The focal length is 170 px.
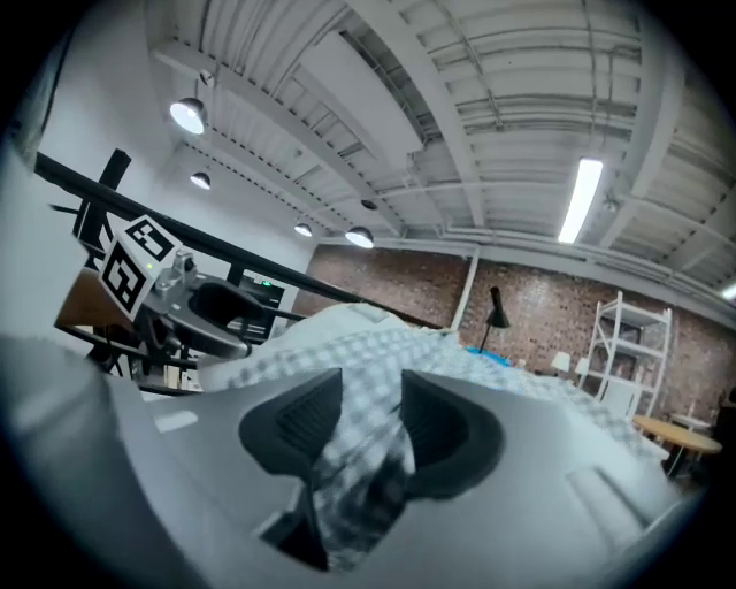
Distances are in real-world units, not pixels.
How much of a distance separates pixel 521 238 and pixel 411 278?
2.140m

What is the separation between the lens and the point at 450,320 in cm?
281.7

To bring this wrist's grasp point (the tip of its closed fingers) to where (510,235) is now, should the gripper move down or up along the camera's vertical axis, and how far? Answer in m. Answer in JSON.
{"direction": "up", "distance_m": 0.822}

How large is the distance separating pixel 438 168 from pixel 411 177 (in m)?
0.426

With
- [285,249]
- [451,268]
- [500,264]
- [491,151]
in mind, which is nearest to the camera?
[491,151]

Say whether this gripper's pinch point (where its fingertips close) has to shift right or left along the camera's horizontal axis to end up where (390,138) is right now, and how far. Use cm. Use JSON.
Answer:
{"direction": "right", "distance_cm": 22.2}

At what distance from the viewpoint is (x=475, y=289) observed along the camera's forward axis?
2.693 m

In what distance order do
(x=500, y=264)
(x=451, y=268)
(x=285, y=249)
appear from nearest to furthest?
(x=500, y=264) < (x=451, y=268) < (x=285, y=249)

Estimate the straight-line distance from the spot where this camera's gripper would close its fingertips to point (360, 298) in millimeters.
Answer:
1083

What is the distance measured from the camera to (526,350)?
192.8cm

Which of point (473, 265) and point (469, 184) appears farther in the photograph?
point (473, 265)

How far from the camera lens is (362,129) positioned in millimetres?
1611

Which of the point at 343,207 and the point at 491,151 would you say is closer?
the point at 491,151

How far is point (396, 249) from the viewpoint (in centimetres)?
408.3

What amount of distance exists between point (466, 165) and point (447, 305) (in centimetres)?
219.6

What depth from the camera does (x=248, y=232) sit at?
4676 millimetres

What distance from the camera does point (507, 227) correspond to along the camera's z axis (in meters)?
2.429

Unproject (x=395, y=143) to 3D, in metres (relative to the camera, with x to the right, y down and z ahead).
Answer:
(0.268, -1.563, 1.568)

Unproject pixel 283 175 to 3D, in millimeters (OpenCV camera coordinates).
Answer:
(-2088, -2669, 3498)

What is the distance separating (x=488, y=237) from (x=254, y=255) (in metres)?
3.041

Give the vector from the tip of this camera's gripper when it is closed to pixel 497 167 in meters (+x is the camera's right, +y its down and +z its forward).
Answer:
(1.540, -1.493, 1.463)

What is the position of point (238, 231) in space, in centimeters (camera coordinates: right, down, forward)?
(-404.3, -167.9, 444.9)

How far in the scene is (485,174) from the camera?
176.0 centimetres

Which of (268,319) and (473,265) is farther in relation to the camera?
(268,319)

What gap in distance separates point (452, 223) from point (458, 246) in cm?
45.6

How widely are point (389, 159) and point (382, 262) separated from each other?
2577 mm

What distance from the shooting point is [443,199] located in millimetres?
2579
